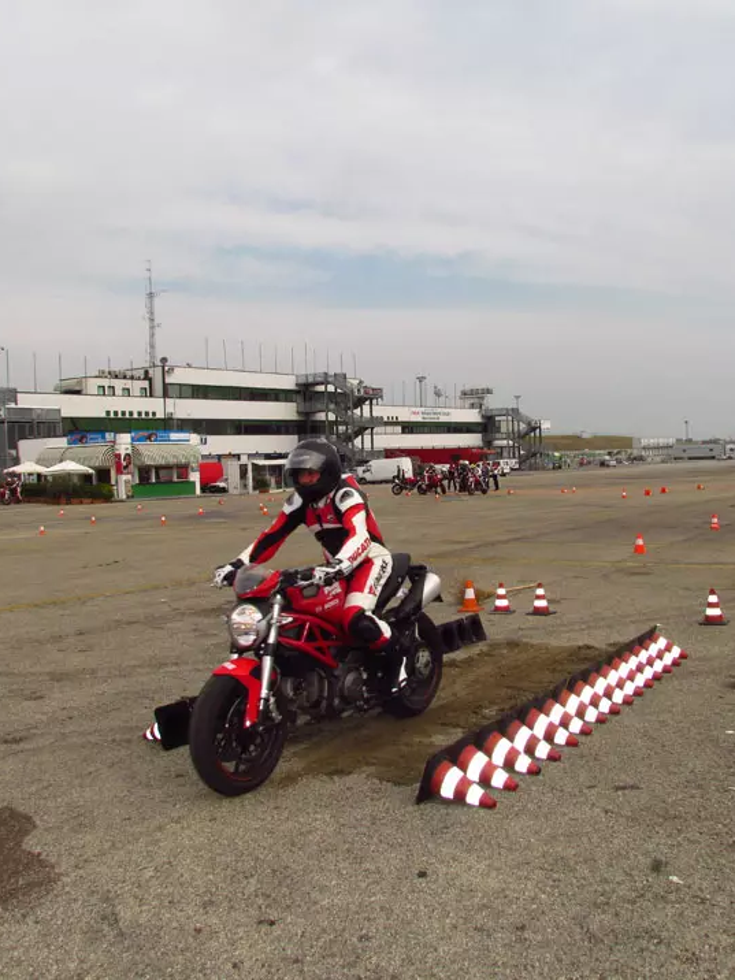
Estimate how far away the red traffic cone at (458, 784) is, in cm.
443.0
